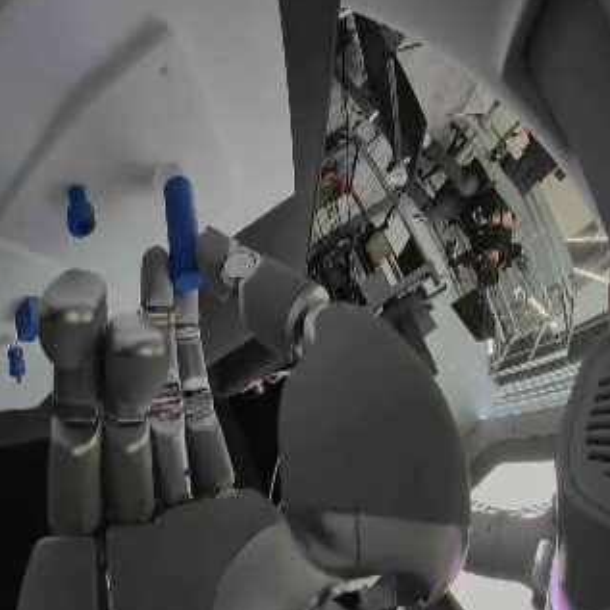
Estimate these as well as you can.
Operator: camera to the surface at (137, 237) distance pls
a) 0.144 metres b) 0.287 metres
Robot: a
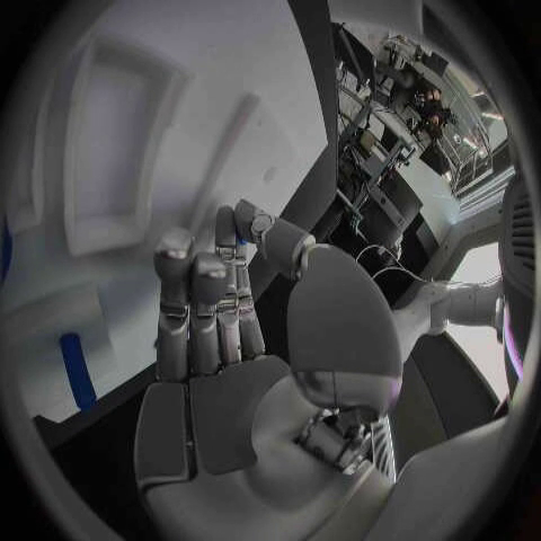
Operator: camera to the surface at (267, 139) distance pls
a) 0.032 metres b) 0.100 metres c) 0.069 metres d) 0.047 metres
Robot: b
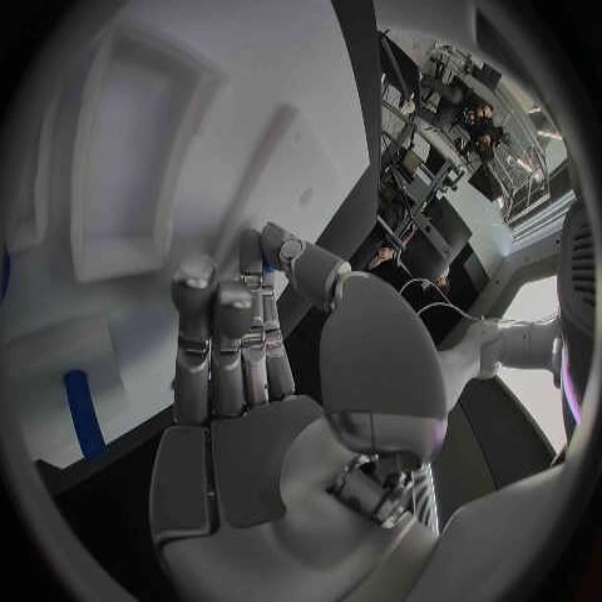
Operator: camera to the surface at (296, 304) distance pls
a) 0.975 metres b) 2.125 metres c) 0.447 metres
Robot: c
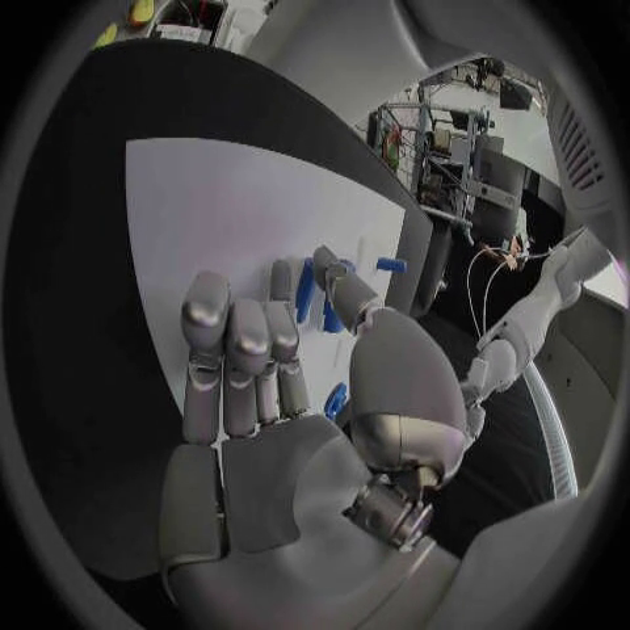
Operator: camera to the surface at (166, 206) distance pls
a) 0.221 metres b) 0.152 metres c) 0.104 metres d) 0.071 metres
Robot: d
